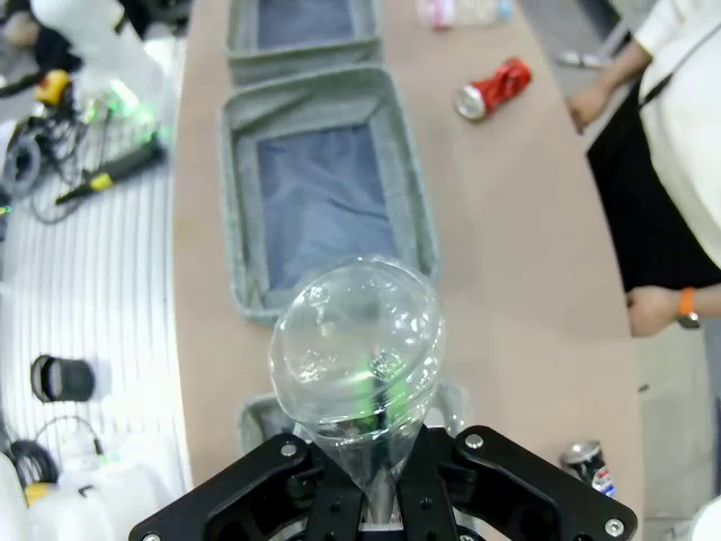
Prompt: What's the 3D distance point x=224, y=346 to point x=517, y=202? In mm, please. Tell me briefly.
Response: Point x=224, y=346 and point x=517, y=202 are 438 millimetres apart.

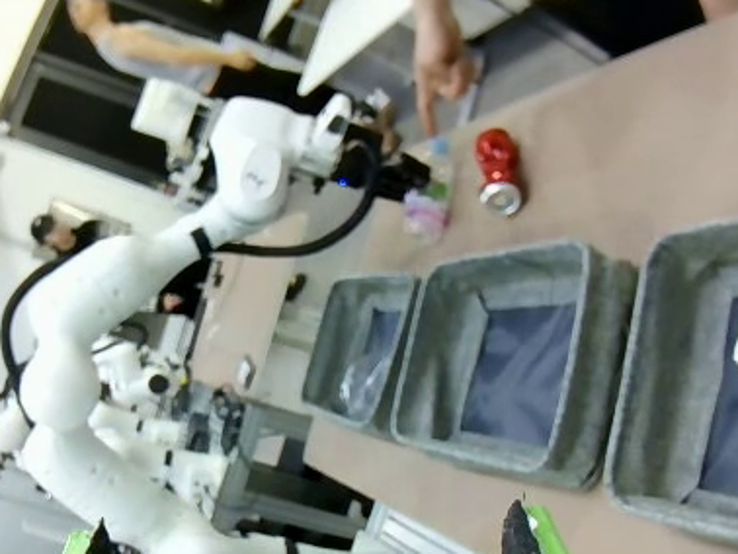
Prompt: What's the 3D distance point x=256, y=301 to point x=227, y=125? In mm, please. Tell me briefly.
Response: Point x=256, y=301 and point x=227, y=125 are 1236 millimetres apart.

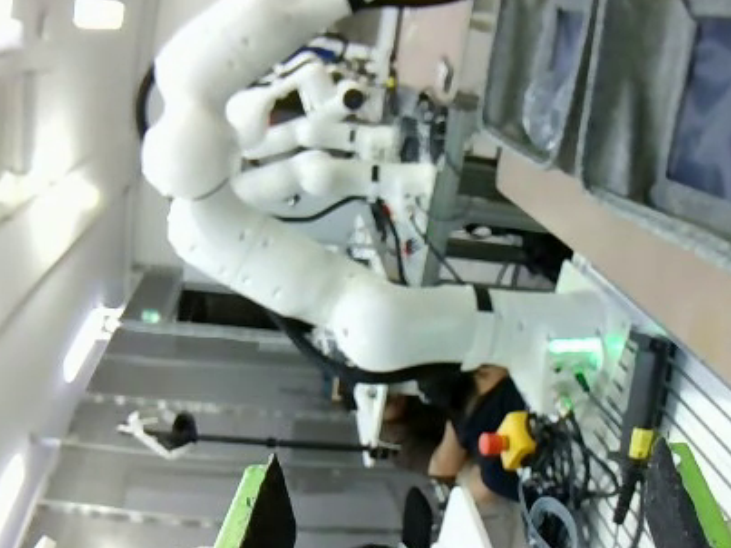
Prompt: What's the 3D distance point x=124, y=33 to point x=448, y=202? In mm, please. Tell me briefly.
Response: Point x=124, y=33 and point x=448, y=202 are 3694 millimetres apart.

